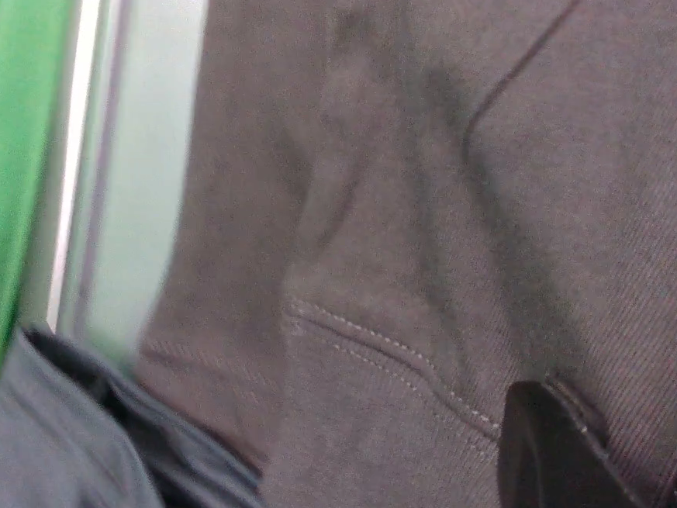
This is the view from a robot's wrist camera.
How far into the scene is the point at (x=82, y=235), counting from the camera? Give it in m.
roughly 0.218 m

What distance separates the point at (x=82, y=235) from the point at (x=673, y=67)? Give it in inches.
roughly 6.7 in

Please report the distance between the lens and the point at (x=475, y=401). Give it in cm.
roughly 13.3 cm

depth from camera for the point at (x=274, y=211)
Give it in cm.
roughly 17.9 cm

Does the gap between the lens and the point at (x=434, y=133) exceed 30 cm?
no

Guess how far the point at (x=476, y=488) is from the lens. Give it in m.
roughly 0.135 m

